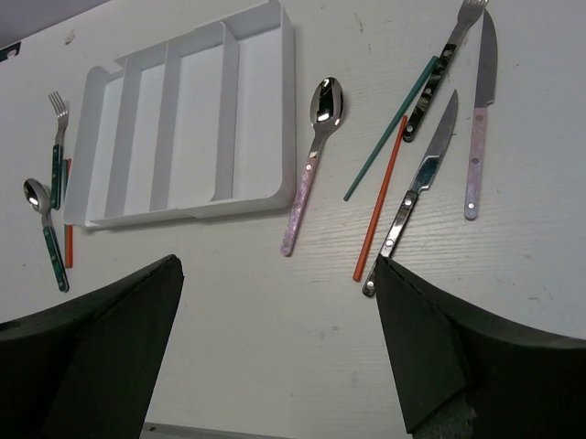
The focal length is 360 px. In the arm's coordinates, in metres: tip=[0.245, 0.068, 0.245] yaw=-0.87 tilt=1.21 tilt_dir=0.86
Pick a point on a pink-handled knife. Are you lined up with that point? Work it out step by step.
Pink-handled knife: pixel (478, 119)
Going straight down, the gripper lands at: (376, 303)
Error right in the picture ≈ 0.114 m
Error up in the picture ≈ 0.179 m
Picture right, in the arm's axes = (cos(yaw), sin(yaw)) = (cos(-0.87), sin(-0.87)) = (0.645, -0.764)
Picture up, in the arm's axes = (-sin(yaw), cos(yaw)) = (0.764, 0.645)
Move = error right · picture right + error up · picture up = 0.114 · (0.645, -0.764) + 0.179 · (0.764, 0.645) = (0.210, 0.028) m
Goal = tip + move = (0.245, 0.068) + (0.210, 0.028) = (0.455, 0.096) m
Distance to move = √(0.210² + 0.028²) = 0.212 m
Lined up (within 0.02 m)? 0.212 ≥ 0.02, so no
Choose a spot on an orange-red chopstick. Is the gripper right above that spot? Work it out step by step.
Orange-red chopstick: pixel (377, 210)
Going straight down, the gripper lands at: (376, 303)
Error right in the picture ≈ 0.008 m
Error up in the picture ≈ 0.094 m
Picture right, in the arm's axes = (cos(yaw), sin(yaw)) = (cos(-0.87), sin(-0.87)) = (0.645, -0.764)
Picture up, in the arm's axes = (-sin(yaw), cos(yaw)) = (0.764, 0.645)
Move = error right · picture right + error up · picture up = 0.008 · (0.645, -0.764) + 0.094 · (0.764, 0.645) = (0.077, 0.055) m
Goal = tip + move = (0.245, 0.068) + (0.077, 0.055) = (0.322, 0.123) m
Distance to move = √(0.077² + 0.055²) = 0.095 m
Lined up (within 0.02 m)? 0.095 ≥ 0.02, so no
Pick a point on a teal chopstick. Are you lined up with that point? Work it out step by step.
Teal chopstick: pixel (391, 127)
Going straight down, the gripper lands at: (376, 303)
Error right in the picture ≈ 0.029 m
Error up in the picture ≈ 0.188 m
Picture right, in the arm's axes = (cos(yaw), sin(yaw)) = (cos(-0.87), sin(-0.87)) = (0.645, -0.764)
Picture up, in the arm's axes = (-sin(yaw), cos(yaw)) = (0.764, 0.645)
Move = error right · picture right + error up · picture up = 0.029 · (0.645, -0.764) + 0.188 · (0.764, 0.645) = (0.162, 0.099) m
Goal = tip + move = (0.245, 0.068) + (0.162, 0.099) = (0.407, 0.167) m
Distance to move = √(0.162² + 0.099²) = 0.190 m
Lined up (within 0.02 m)? 0.190 ≥ 0.02, so no
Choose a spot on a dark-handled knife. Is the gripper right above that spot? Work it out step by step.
Dark-handled knife: pixel (417, 187)
Going straight down, the gripper lands at: (376, 303)
Error right in the picture ≈ 0.048 m
Error up in the picture ≈ 0.115 m
Picture right, in the arm's axes = (cos(yaw), sin(yaw)) = (cos(-0.87), sin(-0.87)) = (0.645, -0.764)
Picture up, in the arm's axes = (-sin(yaw), cos(yaw)) = (0.764, 0.645)
Move = error right · picture right + error up · picture up = 0.048 · (0.645, -0.764) + 0.115 · (0.764, 0.645) = (0.119, 0.038) m
Goal = tip + move = (0.245, 0.068) + (0.119, 0.038) = (0.364, 0.106) m
Distance to move = √(0.119² + 0.038²) = 0.125 m
Lined up (within 0.02 m)? 0.125 ≥ 0.02, so no
